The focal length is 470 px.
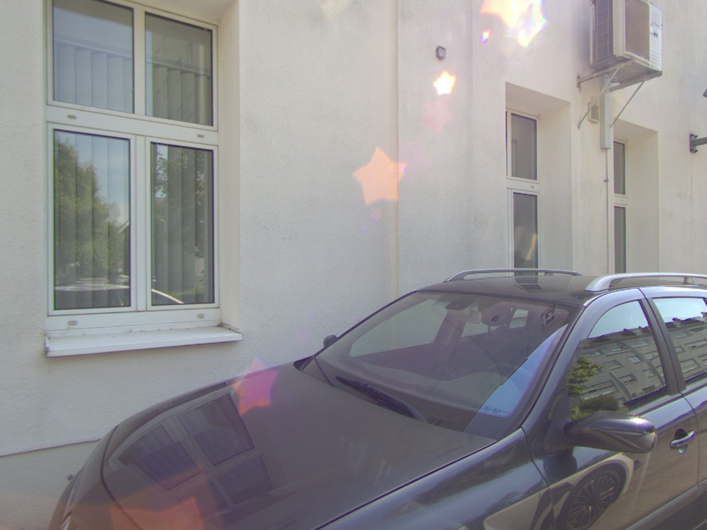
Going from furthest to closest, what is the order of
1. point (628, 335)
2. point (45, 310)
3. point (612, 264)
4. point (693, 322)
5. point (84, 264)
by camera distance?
point (612, 264) > point (84, 264) > point (45, 310) > point (693, 322) > point (628, 335)

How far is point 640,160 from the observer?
6688mm

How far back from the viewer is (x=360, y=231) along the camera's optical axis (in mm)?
3792

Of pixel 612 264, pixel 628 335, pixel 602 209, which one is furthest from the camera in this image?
pixel 612 264

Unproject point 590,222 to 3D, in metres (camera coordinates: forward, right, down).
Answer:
(5.71, 2.84, -0.49)

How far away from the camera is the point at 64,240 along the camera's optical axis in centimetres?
327

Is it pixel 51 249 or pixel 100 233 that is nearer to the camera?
pixel 51 249

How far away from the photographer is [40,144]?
2911 mm

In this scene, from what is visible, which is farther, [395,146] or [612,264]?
[612,264]

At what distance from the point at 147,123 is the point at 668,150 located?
6967mm

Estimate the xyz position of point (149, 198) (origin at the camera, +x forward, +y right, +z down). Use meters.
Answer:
(3.75, -1.65, -0.52)

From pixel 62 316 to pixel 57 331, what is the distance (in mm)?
90

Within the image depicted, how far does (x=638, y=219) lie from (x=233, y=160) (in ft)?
19.6

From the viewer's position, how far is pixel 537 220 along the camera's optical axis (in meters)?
5.73

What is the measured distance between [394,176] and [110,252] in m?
2.31

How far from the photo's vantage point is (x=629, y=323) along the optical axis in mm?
2489

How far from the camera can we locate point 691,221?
23.9 feet

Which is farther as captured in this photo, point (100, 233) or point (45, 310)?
point (100, 233)

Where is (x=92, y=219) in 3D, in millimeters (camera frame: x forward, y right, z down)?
(3511, -1981, -337)

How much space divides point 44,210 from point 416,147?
2.87 metres

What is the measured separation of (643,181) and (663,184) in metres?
0.38

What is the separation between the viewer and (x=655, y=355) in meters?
3.16

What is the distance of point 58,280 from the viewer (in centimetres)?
336
